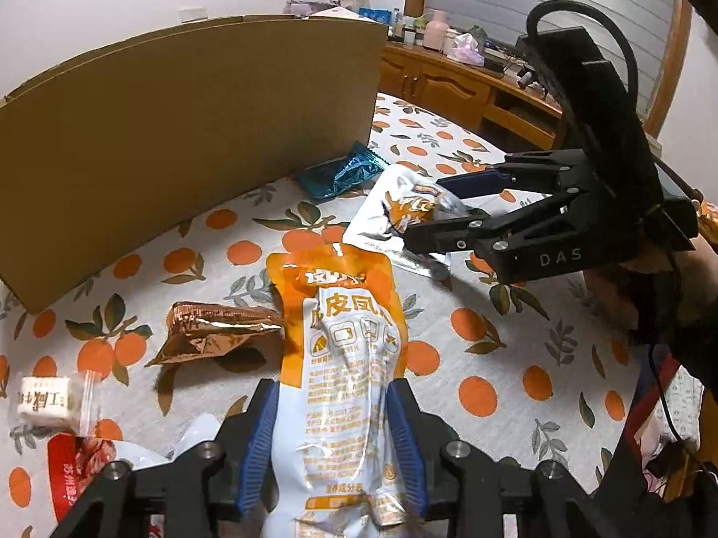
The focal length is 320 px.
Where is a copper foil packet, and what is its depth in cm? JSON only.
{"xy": [213, 334], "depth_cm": 12.4}
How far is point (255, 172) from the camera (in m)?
0.210
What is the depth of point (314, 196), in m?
0.216
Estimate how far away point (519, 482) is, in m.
0.066
